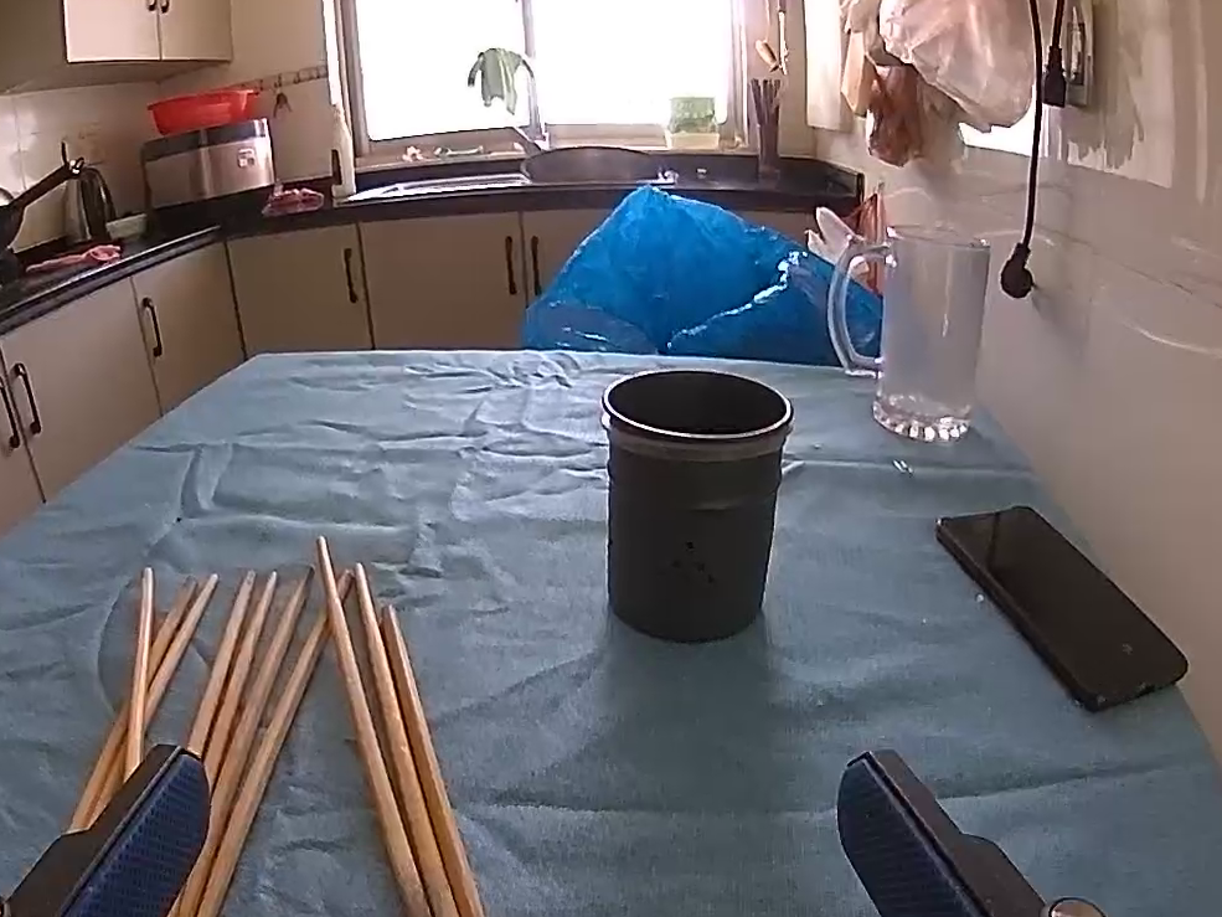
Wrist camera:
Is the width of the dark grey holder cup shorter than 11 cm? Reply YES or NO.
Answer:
YES
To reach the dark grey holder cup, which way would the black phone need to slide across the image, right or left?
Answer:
left
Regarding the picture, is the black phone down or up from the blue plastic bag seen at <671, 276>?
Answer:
down
